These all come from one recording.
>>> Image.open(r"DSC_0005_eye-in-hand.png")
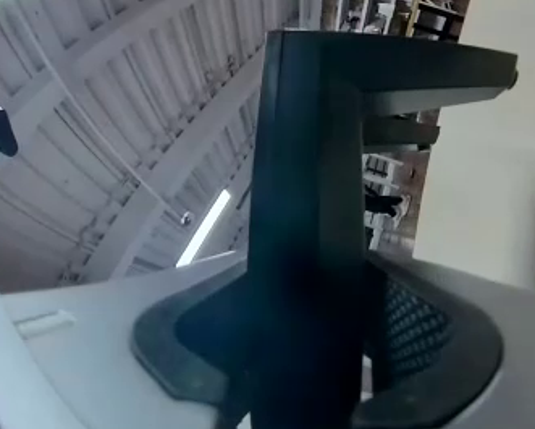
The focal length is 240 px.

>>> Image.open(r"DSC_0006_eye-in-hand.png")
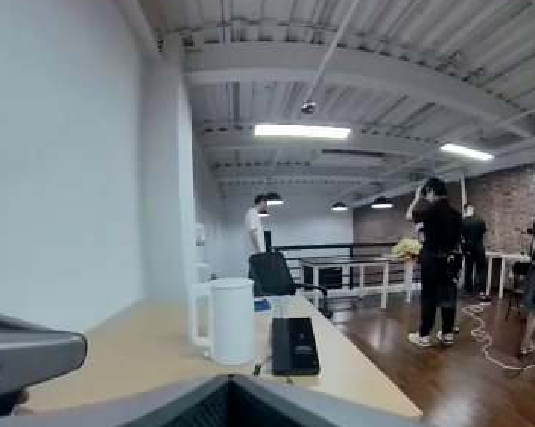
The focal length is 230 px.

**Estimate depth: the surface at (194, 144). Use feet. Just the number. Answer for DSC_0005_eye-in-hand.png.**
9.3

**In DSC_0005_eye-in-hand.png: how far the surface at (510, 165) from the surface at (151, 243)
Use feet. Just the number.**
12.1

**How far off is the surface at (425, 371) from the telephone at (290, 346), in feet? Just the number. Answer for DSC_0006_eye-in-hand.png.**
5.8

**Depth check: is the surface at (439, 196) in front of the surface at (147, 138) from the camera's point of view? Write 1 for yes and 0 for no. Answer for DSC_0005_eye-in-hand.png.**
1

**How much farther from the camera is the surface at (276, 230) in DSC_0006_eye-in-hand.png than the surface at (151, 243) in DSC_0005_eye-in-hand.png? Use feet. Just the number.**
5.5

